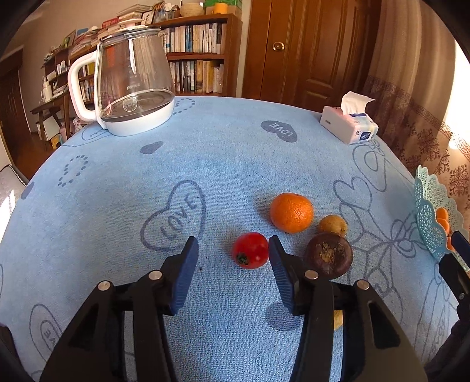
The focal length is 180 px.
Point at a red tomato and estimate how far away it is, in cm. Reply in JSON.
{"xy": [251, 250], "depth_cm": 12.2}
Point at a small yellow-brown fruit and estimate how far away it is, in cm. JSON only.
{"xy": [332, 225], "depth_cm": 14.3}
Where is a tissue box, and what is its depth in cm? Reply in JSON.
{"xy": [350, 126], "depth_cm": 27.8}
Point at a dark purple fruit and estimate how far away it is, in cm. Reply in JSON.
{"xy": [328, 255], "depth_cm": 12.4}
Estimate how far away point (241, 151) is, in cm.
23.6
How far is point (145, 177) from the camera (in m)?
0.19
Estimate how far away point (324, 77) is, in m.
0.89
